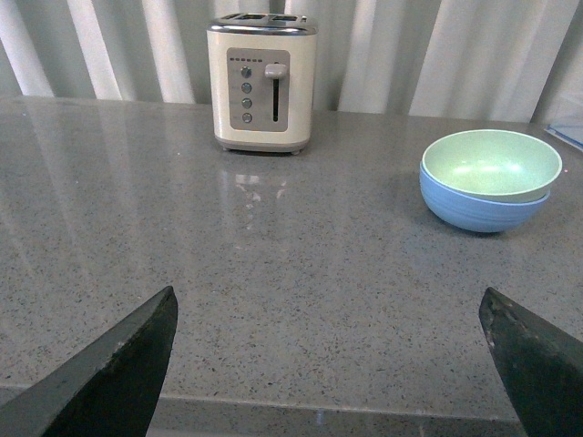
Of the blue bowl located at (x=465, y=211) and the green bowl located at (x=490, y=164), which do my fingertips lie closer to?
Options: the green bowl | the blue bowl

the blue bowl

